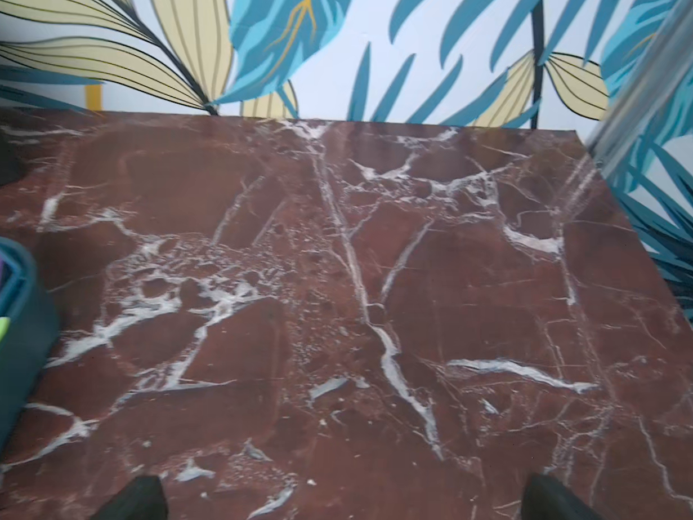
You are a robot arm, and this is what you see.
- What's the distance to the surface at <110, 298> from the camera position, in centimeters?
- 33.8 centimetres
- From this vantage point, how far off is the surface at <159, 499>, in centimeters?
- 9.1 centimetres
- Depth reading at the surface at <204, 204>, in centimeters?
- 41.3 centimetres
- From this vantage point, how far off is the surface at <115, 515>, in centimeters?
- 7.6 centimetres
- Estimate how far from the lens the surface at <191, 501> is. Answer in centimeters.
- 25.4 centimetres
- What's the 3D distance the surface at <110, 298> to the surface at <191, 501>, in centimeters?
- 18.3 centimetres
